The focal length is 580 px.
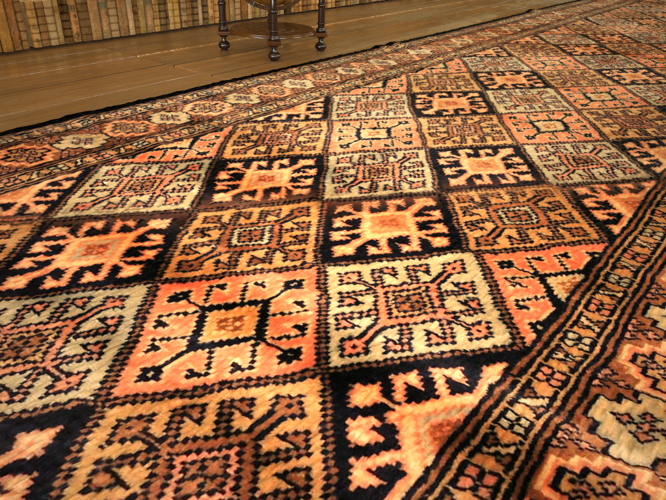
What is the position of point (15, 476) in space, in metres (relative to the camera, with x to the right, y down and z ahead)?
(-0.87, 0.59, 1.57)

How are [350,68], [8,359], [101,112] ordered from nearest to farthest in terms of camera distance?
[8,359] < [101,112] < [350,68]

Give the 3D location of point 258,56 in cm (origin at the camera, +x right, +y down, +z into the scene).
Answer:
(-82, -225, 634)

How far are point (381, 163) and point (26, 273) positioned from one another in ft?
6.98

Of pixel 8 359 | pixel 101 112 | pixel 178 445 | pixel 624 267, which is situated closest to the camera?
pixel 178 445

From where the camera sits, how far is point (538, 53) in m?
6.91

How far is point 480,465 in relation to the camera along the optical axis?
1.66 metres

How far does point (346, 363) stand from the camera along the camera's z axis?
6.63 feet

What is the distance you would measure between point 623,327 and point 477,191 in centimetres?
132

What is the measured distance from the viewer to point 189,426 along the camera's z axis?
1749 mm

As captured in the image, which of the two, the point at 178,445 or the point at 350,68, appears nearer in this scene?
the point at 178,445

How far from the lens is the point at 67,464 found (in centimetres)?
161

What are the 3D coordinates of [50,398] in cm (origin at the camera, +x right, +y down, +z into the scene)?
(-90, 44, 183)

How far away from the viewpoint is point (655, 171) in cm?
371

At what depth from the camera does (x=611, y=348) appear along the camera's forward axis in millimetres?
2143

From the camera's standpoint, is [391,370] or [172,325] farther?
[172,325]

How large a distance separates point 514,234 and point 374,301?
0.96 metres

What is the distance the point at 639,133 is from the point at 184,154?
336 centimetres

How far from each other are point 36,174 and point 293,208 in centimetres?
154

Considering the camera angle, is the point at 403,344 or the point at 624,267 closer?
the point at 403,344

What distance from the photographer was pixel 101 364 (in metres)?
1.98

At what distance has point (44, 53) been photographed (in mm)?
6144

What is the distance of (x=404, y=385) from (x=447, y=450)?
0.29 metres
